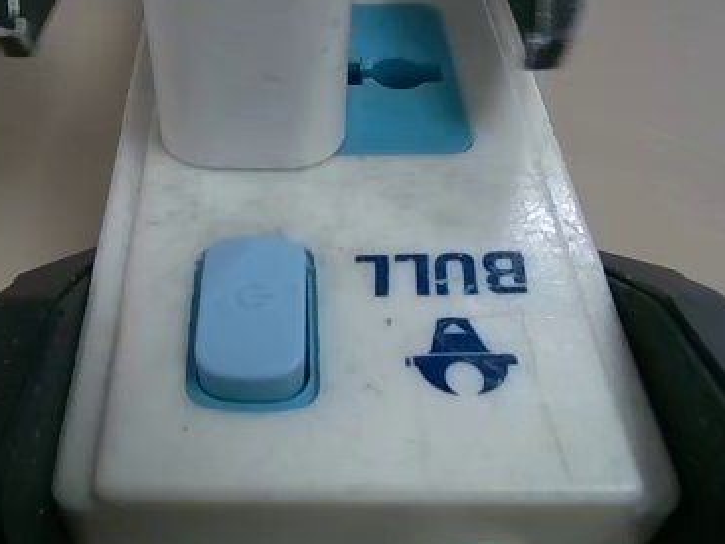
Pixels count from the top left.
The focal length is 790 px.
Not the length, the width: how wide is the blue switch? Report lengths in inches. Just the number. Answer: 0.5
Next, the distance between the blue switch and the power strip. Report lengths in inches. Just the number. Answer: 1.0
